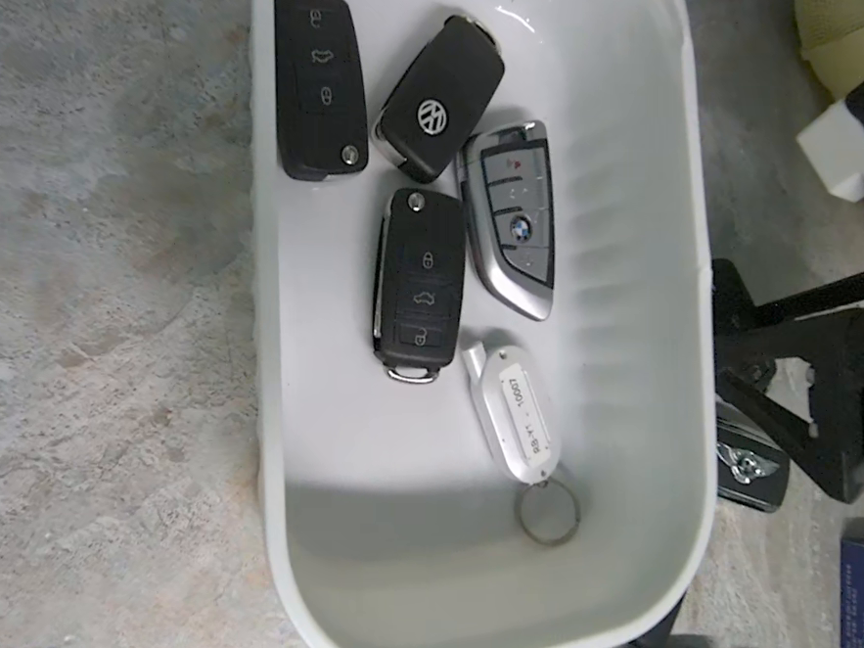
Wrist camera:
Suppose the fingers open to 10 mm. Is the black badge-up key @ (x=442, y=91) too wide to slip between them? (yes/no) Yes.
the move from the black badge-up key @ (x=442, y=91) to the black car key @ (x=319, y=59) in camera left/right, up/down, forward/back? Roughly is fine. 46 mm to the left, 5 mm up, 20 mm back.
